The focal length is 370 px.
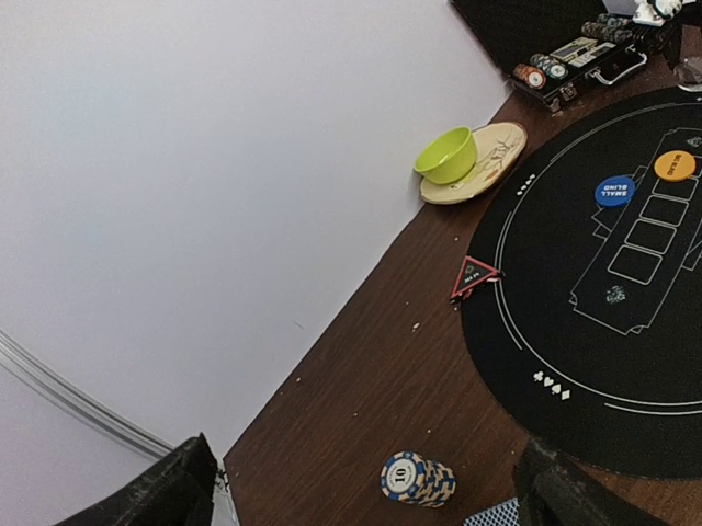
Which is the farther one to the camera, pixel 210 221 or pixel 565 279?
pixel 210 221

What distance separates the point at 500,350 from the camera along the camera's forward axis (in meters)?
0.327

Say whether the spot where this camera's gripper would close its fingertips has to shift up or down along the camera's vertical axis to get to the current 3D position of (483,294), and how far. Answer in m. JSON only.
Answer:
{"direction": "up", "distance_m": 0.031}

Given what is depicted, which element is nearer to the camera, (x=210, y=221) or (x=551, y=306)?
(x=551, y=306)

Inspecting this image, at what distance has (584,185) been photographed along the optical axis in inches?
14.65

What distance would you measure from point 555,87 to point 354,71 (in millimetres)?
329

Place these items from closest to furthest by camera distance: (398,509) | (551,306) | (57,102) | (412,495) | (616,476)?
(616,476)
(412,495)
(398,509)
(551,306)
(57,102)

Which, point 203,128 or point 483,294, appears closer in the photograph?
point 483,294

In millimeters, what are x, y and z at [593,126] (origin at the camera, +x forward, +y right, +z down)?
(416, 325, -205)

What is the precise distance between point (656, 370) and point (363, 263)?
0.457 meters

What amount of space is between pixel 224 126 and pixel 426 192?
0.332 m

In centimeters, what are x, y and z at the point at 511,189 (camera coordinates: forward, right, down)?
(47.0, 20.7, -11.7)

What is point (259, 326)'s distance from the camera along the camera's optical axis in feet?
1.781

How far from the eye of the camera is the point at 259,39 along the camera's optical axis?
0.460 meters

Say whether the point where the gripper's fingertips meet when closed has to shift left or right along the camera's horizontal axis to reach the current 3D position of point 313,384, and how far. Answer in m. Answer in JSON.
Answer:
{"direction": "left", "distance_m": 0.069}

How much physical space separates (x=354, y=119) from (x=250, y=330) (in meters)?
0.365

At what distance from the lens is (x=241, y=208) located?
50.1 cm

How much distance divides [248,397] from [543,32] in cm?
89.5

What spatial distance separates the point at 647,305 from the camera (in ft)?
0.784

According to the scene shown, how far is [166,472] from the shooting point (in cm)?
7.1

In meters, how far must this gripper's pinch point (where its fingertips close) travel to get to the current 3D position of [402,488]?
0.187

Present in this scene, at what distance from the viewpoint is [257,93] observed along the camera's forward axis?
1.567 feet

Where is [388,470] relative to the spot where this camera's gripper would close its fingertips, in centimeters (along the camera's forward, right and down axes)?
(17.0, 2.1, 10.2)

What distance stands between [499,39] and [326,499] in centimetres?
83.2

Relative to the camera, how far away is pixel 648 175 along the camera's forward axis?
305mm

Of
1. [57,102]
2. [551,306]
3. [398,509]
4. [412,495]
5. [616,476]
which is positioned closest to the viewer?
[616,476]

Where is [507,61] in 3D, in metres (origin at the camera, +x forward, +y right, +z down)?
(0.639, 0.304, -0.440)
